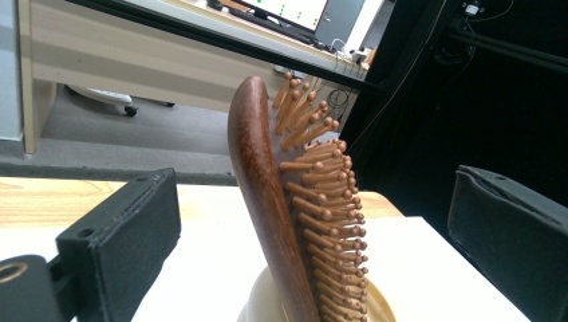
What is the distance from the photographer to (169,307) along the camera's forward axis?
0.234 meters

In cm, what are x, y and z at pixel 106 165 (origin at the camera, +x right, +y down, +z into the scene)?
(-78.3, 2.0, 126.9)

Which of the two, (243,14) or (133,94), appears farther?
(243,14)

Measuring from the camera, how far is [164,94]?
127.5 cm

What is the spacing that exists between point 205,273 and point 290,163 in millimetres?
226

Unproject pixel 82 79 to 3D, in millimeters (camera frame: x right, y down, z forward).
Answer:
(-784, -315, 1117)

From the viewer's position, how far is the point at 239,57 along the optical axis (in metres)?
1.290

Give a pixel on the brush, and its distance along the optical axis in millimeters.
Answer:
(268, 201), 84 millimeters

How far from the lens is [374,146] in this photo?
4.605 feet

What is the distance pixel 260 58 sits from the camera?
1006mm

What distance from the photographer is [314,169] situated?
89 millimetres

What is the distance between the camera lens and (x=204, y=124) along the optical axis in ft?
6.421

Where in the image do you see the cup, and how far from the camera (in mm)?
(259, 303), 164 mm

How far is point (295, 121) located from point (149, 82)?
130.1 centimetres

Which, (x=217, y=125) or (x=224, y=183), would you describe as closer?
(x=224, y=183)

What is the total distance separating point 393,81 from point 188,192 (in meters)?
1.167

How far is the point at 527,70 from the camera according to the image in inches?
40.97

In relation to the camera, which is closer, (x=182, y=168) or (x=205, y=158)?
(x=182, y=168)

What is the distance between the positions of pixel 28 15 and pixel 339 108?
1379mm
